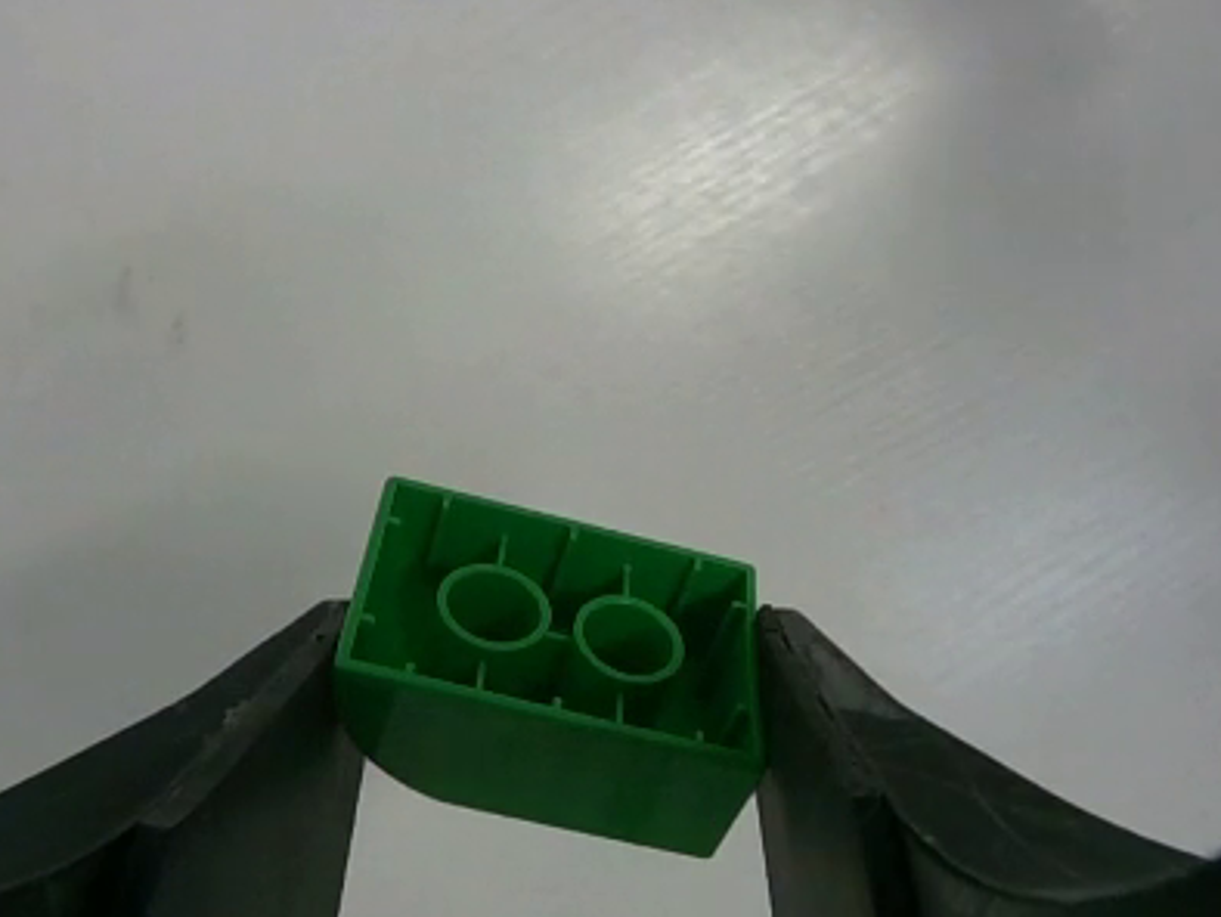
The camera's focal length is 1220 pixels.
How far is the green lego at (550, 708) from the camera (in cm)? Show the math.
Real size: about 3.4 cm
Opposite edges: (524, 816), (595, 527)
Size in the image = sqrt((595 - 524)^2 + (816 - 527)^2) = 298 px
Depth = focal length * real size / size in the image = 1220 * 3.4 / 298 = 13.9 cm
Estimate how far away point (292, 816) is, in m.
0.115
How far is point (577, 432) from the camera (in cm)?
32.0
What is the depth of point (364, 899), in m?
0.340
